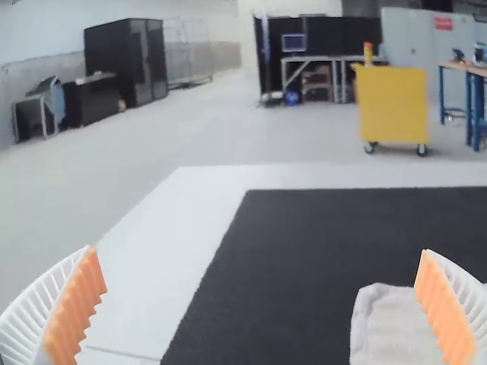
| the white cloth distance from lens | 17in |
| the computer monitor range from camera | 234in |
